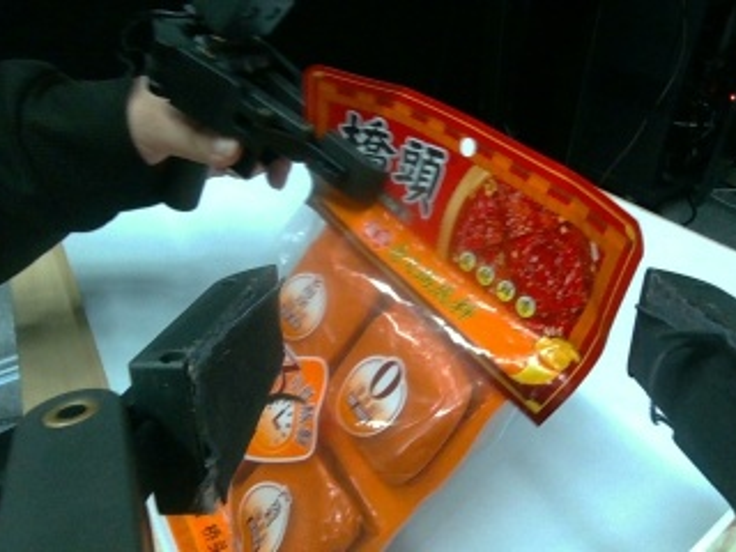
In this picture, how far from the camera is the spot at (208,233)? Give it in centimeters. ~50.3 centimeters
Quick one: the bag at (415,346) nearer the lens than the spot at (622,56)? yes
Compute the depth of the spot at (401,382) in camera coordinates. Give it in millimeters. ~220 millimeters
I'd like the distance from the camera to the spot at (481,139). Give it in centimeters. ~21.0 centimeters
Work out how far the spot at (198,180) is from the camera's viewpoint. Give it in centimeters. ~32.0 centimeters
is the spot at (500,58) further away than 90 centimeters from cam yes
